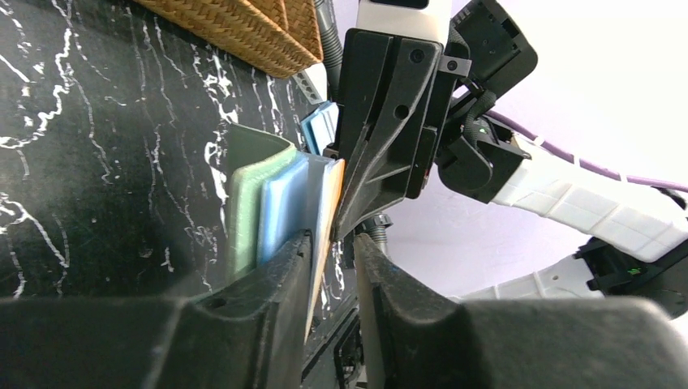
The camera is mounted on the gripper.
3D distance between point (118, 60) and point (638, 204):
0.44 meters
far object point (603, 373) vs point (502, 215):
point (502, 215)
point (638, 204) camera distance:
0.32 meters
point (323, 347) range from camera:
0.44 meters
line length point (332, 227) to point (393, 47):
0.11 meters
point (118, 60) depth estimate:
0.21 meters
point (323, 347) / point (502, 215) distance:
0.51 meters
